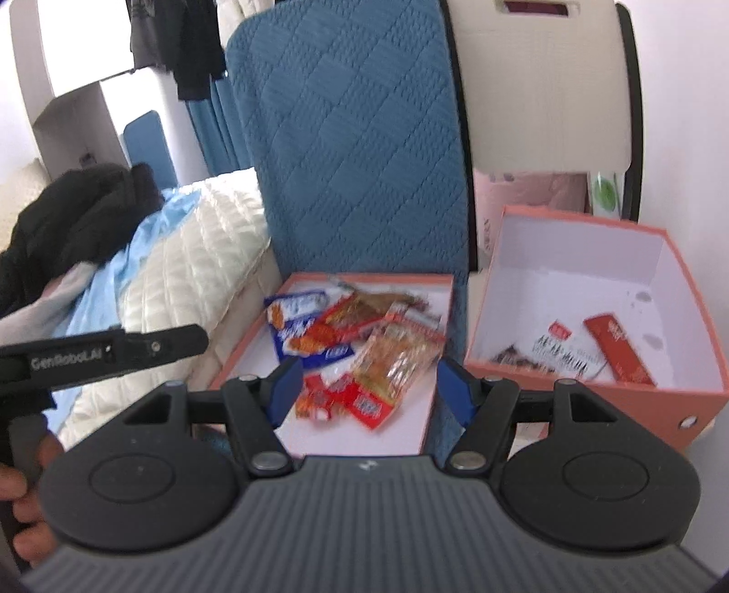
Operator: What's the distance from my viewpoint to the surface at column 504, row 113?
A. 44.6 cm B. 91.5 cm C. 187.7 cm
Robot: A
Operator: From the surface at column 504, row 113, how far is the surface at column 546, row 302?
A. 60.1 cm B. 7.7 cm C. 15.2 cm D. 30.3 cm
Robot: D
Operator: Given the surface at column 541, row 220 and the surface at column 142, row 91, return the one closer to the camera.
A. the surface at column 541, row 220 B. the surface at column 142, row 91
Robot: A
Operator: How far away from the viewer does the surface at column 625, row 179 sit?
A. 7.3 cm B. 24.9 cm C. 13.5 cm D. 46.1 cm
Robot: D
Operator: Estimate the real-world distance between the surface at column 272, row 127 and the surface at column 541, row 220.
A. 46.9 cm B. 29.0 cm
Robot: A
